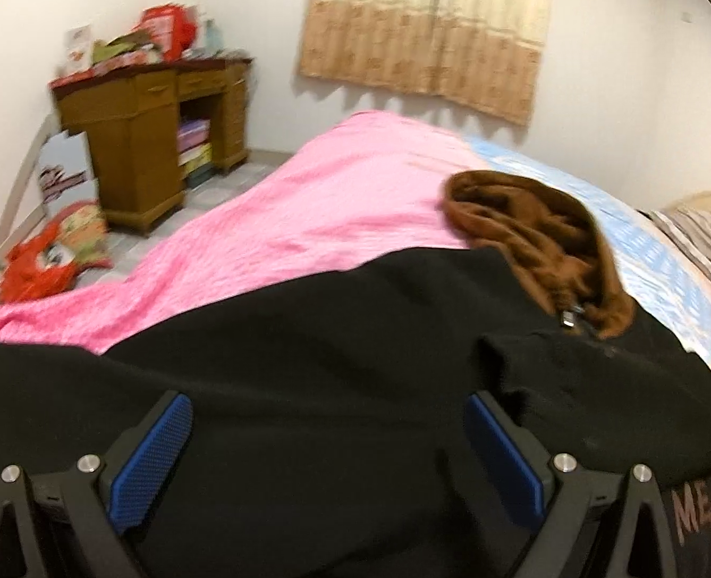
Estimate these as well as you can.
Find a pink blanket and give the pixel. -> (312, 194)
The spot at pixel (566, 228) and the spot at pixel (140, 222): distance? Roughly is fine. -> 147cm
which of the cluttered wooden desk at (148, 135) and the spot at pixel (162, 168) does the camera see from farther away -> The spot at pixel (162, 168)
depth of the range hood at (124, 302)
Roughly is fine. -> No range hood visible
Tell me how far into the scene the brown fleece hood sits, measured from the camera. Roughly is fine. -> 32cm
